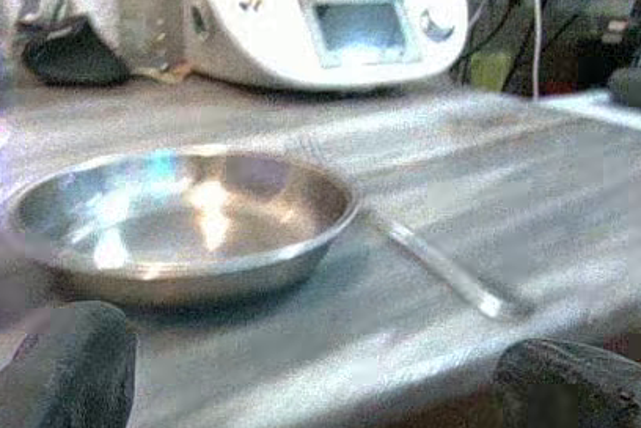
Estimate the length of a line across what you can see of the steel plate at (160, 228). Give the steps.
True size ≈ 14.7 cm
Edges: (7, 240), (355, 214)
Size in the image = √((355 - 7)² + (240 - 214)²) = 349 px
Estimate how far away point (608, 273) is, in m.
0.30
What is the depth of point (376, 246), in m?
0.32
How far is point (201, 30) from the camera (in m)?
0.64
